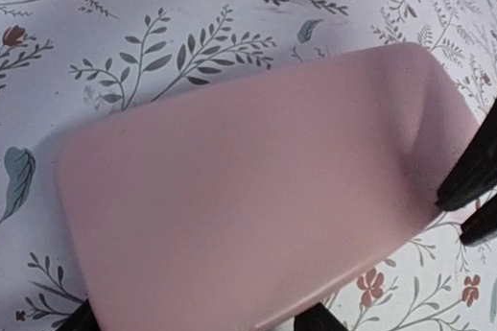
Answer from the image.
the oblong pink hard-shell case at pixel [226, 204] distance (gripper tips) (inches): 1.6
